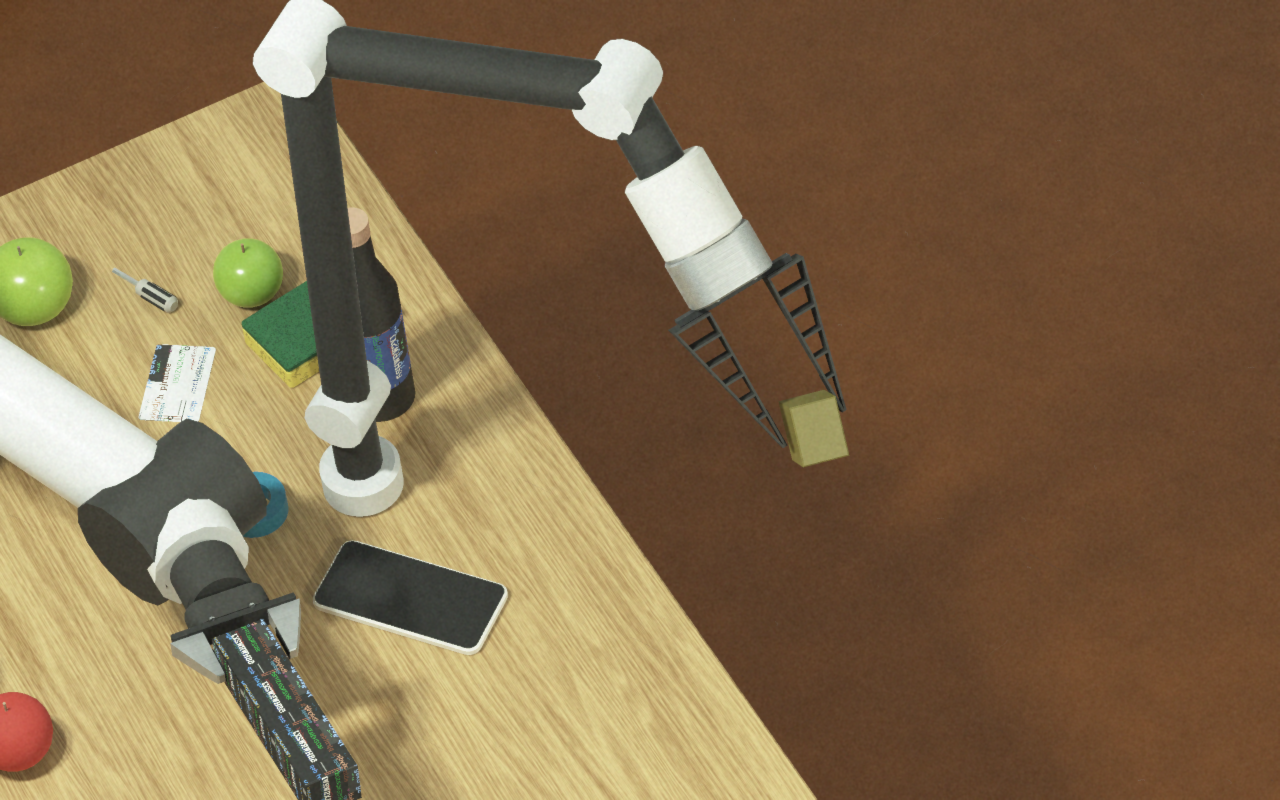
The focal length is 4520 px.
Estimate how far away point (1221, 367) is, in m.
4.900
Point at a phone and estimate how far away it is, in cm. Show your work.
Position in the image: (410, 597)
Edge pixels: (327, 572), (494, 622)
Apparent size = sqrt((494 - 327)^2 + (622 - 572)^2) = 174 px
Actual size: about 15.5 cm
Depth = focal length * actual size / apparent size = 4520 * 15.5 / 174 = 402.6 cm
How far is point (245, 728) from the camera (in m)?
3.745
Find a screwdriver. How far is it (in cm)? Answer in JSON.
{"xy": [151, 292], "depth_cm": 403.4}
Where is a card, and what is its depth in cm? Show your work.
Position in the image: (177, 383)
Edge pixels: (149, 376), (205, 390)
Apparent size = sqrt((205 - 149)^2 + (390 - 376)^2) = 58 px
Actual size: about 5.3 cm
Depth = focal length * actual size / apparent size = 4520 * 5.3 / 58 = 413.0 cm
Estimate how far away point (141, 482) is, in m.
3.663
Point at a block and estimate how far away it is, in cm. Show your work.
Position in the image: (813, 428)
Edge pixels: (805, 394), (821, 462)
Apparent size = sqrt((821 - 805)^2 + (462 - 394)^2) = 70 px
Actual size: about 5.5 cm
Depth = focal length * actual size / apparent size = 4520 * 5.5 / 70 = 355.1 cm
